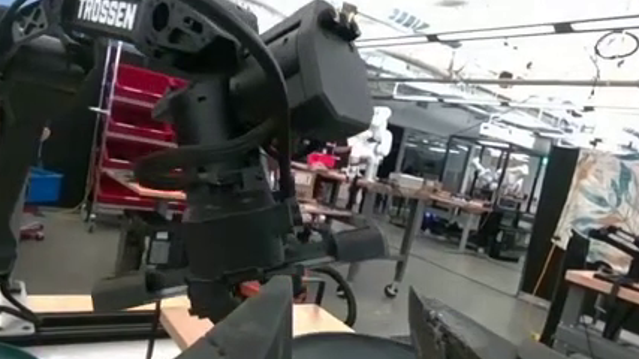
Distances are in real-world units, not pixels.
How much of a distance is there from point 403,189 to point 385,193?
0.727 ft

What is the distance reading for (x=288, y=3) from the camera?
4842 millimetres

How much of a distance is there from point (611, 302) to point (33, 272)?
3109mm

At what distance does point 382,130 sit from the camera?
376.9 centimetres

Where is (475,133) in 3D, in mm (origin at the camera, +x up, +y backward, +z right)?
(529, -5810, 1824)

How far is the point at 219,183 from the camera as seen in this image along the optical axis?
29.0 cm

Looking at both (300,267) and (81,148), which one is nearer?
(300,267)

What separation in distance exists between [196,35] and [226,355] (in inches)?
10.60

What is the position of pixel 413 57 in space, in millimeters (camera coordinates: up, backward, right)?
(1361, -5561, 1049)

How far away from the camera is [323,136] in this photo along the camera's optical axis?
0.943 ft

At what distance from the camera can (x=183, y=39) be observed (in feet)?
1.01

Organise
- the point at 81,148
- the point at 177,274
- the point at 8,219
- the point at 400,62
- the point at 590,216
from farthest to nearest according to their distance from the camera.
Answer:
the point at 400,62, the point at 590,216, the point at 81,148, the point at 8,219, the point at 177,274

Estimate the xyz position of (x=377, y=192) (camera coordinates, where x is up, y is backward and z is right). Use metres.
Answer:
(-0.104, -3.783, 0.448)

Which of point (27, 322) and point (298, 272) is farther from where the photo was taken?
point (27, 322)

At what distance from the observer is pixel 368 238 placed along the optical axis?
0.31 metres

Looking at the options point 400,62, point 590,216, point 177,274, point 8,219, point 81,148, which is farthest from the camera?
point 400,62

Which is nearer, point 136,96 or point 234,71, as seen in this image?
point 234,71

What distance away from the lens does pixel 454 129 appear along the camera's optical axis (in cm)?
580.8

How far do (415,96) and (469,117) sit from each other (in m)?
0.68

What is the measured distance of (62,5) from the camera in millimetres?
410

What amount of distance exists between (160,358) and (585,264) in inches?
108.83

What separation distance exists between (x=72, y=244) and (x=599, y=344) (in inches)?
131.48

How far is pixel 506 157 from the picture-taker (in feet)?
18.79
